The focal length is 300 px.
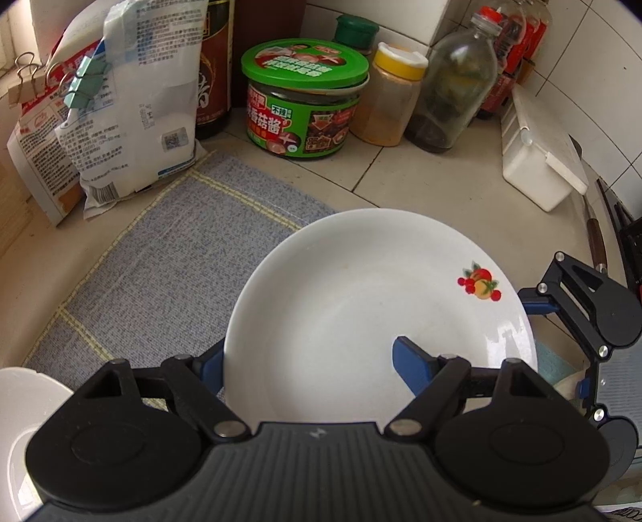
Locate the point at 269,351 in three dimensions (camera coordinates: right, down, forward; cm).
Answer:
(-2.3, 3.9, 13.7)

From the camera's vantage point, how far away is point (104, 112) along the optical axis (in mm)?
133

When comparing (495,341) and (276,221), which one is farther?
(276,221)

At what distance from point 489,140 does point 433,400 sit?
1.363ft

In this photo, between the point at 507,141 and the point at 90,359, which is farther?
the point at 507,141

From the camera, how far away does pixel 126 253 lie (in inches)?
6.78

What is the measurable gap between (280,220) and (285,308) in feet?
0.27

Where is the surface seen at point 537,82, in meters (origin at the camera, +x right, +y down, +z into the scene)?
(0.495, -0.422, 0.431)

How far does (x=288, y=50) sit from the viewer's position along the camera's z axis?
0.20m

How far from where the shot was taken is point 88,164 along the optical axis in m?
0.15

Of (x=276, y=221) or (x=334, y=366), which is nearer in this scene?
(x=334, y=366)

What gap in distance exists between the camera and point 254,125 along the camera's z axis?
0.22 m

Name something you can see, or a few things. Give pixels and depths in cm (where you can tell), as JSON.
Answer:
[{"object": "glass bottle", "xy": [454, 88]}, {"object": "white plate", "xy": [361, 305], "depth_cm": 16.2}, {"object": "white box", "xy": [538, 160], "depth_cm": 25.0}, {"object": "green-lidded jar", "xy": [305, 108], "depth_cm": 19.4}, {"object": "grey mat", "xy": [161, 260], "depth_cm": 17.6}, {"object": "yellow-capped jar", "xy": [389, 100], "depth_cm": 23.4}]

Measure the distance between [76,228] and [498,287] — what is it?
0.30 m

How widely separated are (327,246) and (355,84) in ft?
0.44

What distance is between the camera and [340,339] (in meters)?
0.15

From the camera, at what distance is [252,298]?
133 millimetres

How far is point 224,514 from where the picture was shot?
3.5 centimetres
